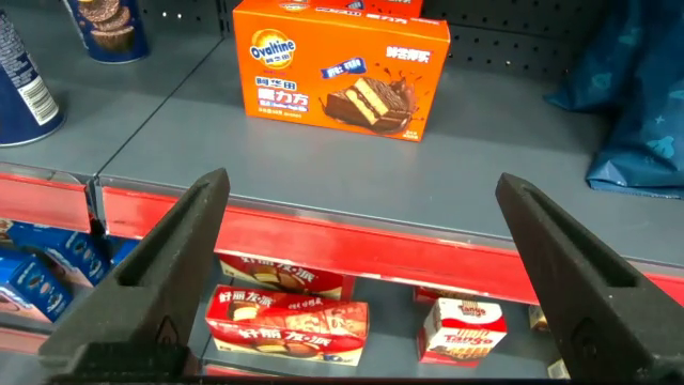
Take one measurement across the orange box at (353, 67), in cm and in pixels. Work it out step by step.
Physical size ≈ 17.0 cm
Edges: (237, 50), (438, 81)
Apparent size = √((438 - 237)² + (81 - 50)²) = 203 px
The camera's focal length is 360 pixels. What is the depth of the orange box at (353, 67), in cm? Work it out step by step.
Distance = focal length · physical size / apparent size = 360 · 17.0 / 203 = 30.1 cm
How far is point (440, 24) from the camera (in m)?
0.288
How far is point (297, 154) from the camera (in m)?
0.314
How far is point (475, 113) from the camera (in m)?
0.397
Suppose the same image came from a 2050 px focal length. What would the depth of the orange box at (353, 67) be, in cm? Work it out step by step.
Distance = focal length · physical size / apparent size = 2050 · 17.0 / 203 = 171.7 cm
